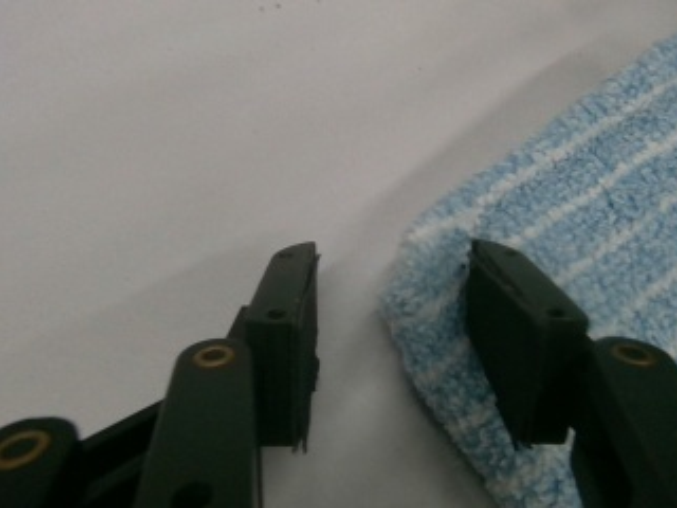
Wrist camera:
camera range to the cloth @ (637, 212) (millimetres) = 110
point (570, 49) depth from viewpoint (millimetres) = 173
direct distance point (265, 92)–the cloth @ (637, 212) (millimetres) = 109
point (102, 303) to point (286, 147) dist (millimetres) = 65
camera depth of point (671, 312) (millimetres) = 106
